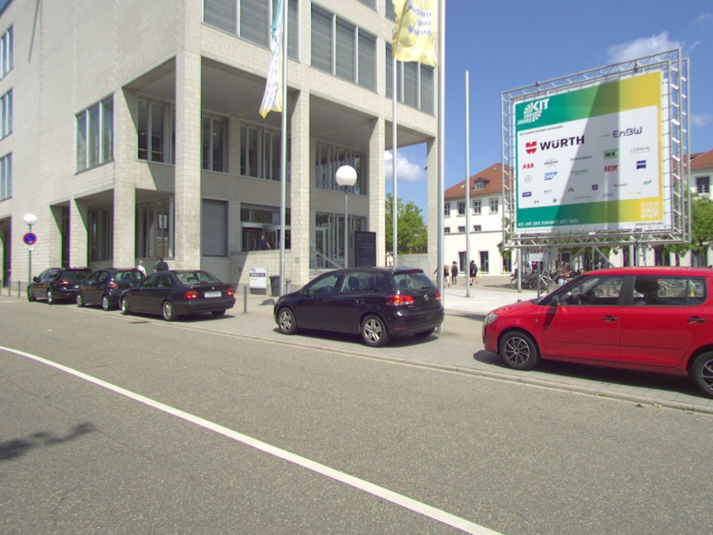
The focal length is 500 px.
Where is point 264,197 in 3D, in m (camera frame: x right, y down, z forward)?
(-5.01, -3.70, 26.95)

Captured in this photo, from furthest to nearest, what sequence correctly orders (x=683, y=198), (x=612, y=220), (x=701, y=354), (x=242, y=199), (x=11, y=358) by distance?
(x=242, y=199) → (x=612, y=220) → (x=683, y=198) → (x=11, y=358) → (x=701, y=354)

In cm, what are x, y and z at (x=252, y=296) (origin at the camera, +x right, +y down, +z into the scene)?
(-492, 133, 2371)

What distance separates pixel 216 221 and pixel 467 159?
1263cm

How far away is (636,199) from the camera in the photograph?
987 cm

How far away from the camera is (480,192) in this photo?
228 ft

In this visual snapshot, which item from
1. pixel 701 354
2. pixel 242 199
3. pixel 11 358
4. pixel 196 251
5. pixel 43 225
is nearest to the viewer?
pixel 701 354

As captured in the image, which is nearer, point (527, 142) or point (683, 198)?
point (683, 198)

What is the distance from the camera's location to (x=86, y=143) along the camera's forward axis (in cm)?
2391

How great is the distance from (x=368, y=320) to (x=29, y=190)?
2904 centimetres

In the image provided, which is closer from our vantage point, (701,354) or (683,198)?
(701,354)

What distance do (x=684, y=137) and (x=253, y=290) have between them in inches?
735

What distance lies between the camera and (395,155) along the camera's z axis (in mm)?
18505

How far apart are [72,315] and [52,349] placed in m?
8.43

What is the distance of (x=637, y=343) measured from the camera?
6.37 meters

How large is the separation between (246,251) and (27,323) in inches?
592

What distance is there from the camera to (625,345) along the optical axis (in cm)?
640

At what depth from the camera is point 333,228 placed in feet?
102

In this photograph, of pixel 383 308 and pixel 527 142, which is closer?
pixel 383 308

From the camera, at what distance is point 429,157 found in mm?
30091

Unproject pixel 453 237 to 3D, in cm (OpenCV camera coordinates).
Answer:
(1160, -350, 5996)

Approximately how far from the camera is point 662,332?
20.1ft

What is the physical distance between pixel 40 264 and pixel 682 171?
30891 mm
